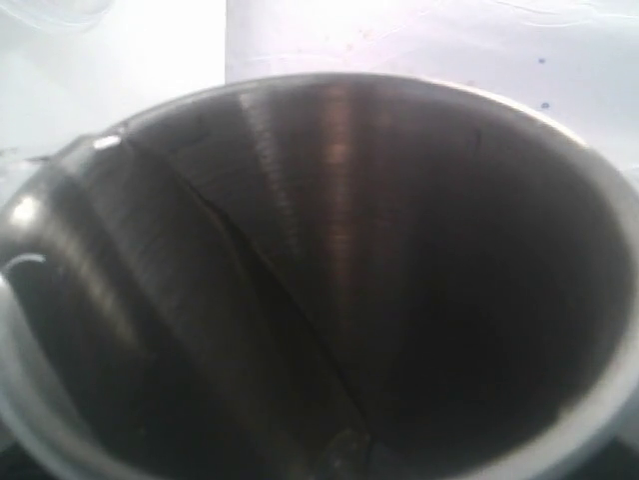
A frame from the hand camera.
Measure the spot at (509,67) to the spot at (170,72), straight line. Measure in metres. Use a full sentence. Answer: Taking depth into account, the spot at (509,67) and the spot at (170,72) are 0.385 metres apart.
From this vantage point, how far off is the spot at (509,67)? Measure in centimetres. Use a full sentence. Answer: The z-distance from the camera to the spot at (509,67) is 56.4 centimetres.
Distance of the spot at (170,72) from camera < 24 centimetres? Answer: Nope.
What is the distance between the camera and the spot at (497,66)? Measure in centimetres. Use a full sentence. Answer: Looking through the camera, the spot at (497,66) is about 57.1 centimetres away.
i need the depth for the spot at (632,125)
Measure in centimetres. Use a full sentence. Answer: Relative to the camera, the spot at (632,125) sits at a depth of 49.1 centimetres.
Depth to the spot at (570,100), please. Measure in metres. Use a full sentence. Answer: From where the picture was taken, the spot at (570,100) is about 0.523 metres away.
